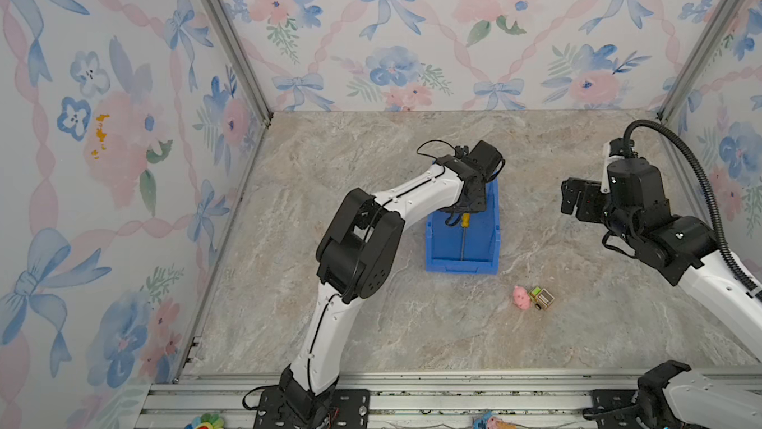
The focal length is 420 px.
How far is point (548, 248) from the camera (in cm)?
96.4
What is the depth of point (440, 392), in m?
0.790
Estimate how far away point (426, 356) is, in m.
0.821
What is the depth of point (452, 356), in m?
0.821
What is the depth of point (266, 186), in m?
1.072
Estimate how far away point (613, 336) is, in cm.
84.3
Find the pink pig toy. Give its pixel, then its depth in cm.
(520, 297), 86.1 cm
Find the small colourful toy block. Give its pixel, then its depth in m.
(541, 299), 0.852 m
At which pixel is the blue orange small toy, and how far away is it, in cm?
(495, 428), 71.3 cm
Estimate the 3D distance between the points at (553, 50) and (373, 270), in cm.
79.9
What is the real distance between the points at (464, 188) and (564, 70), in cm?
59.3
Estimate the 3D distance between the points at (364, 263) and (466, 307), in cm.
40.0
